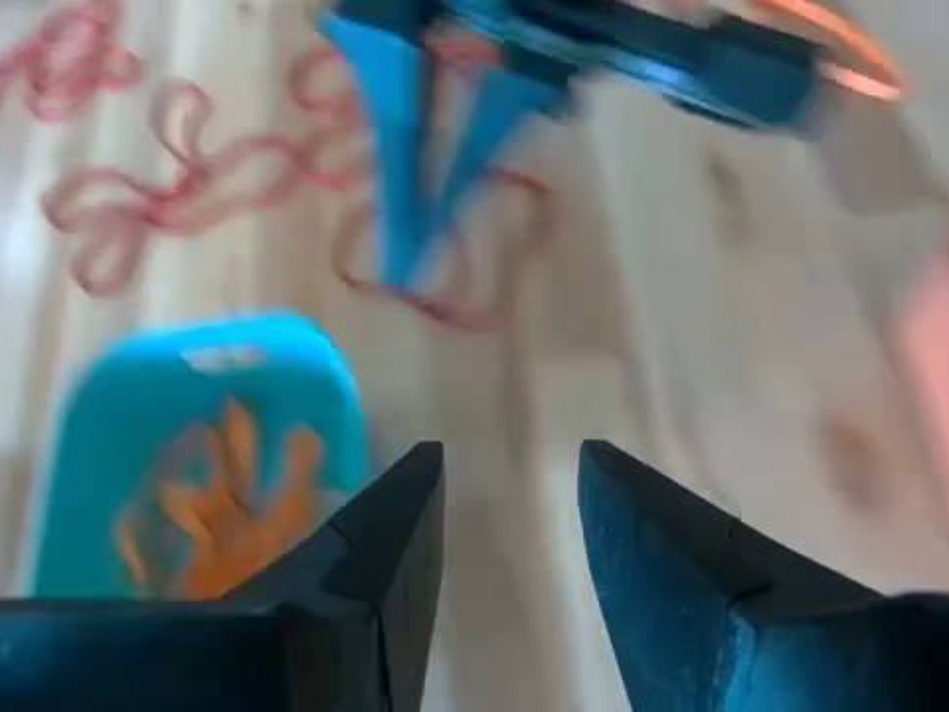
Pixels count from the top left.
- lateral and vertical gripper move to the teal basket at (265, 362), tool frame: left 84 mm and down 28 mm
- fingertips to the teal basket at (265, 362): 157 mm
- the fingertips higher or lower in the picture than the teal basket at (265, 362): lower
